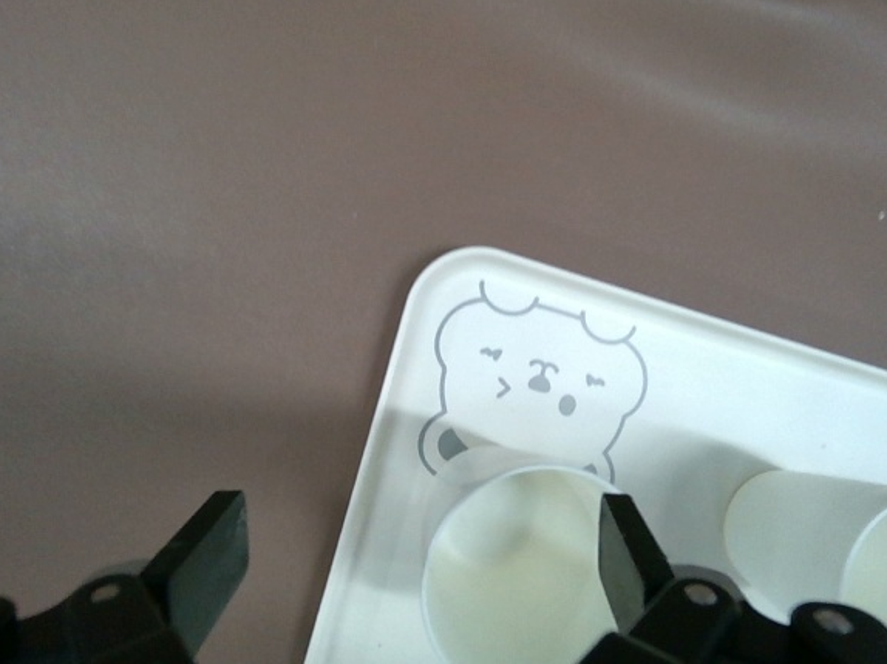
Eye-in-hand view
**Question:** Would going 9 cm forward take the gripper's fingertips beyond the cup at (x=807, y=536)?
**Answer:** yes

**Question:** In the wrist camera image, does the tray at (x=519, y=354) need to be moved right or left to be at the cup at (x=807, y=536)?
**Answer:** right

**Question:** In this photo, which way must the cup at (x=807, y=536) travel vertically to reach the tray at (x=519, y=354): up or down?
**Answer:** up

